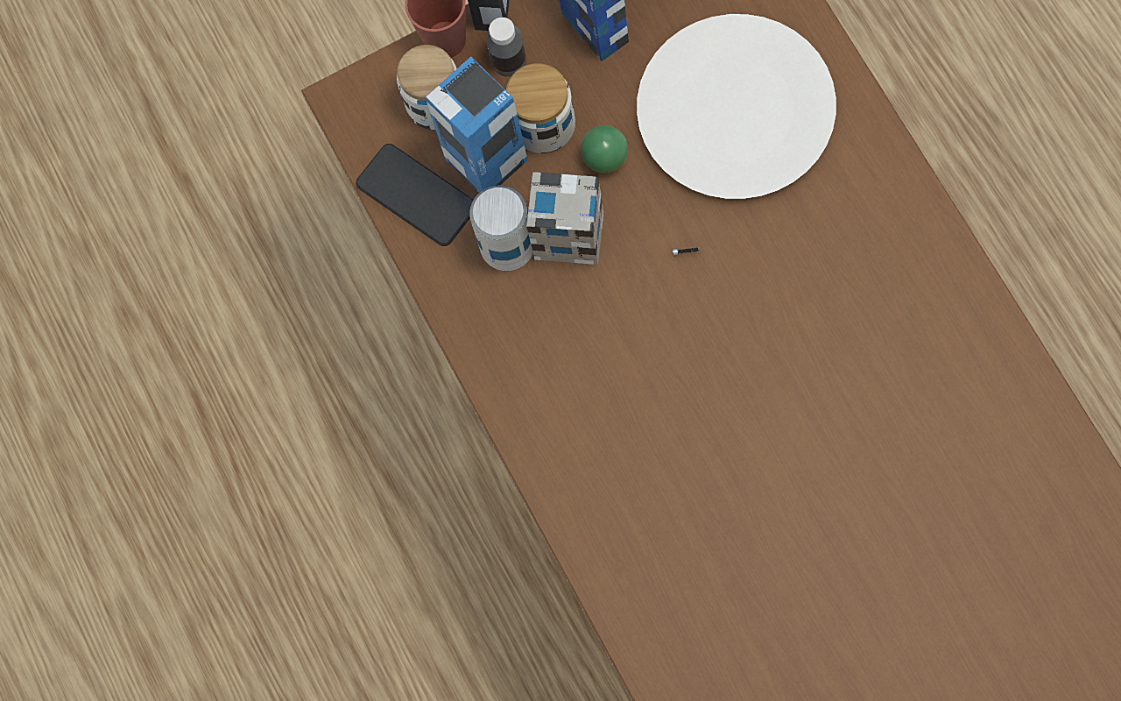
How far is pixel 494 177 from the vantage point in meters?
2.801

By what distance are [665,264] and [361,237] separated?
32.02 inches

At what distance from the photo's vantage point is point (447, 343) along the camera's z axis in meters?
2.785

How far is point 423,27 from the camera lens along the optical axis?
9.152ft

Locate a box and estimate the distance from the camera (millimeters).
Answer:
(565, 217), 2692 millimeters

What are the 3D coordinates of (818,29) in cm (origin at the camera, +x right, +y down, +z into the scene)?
(31.4, -39.1, 286.6)

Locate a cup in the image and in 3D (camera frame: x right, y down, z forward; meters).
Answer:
[440, 23], at (-0.148, -0.403, 2.900)

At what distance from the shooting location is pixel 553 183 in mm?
2705

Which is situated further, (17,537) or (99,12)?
(99,12)

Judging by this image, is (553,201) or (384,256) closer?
(553,201)

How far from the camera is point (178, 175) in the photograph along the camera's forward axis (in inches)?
139.24

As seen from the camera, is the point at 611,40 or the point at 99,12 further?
the point at 99,12

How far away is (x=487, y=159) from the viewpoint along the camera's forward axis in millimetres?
2741

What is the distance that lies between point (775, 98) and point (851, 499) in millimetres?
501

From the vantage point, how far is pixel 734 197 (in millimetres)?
2795

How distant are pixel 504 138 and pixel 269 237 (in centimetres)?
85.3

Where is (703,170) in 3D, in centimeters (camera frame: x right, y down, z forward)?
(17.1, -21.5, 281.3)

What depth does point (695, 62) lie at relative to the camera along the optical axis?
2.858m

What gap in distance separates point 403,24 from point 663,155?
2.904 feet
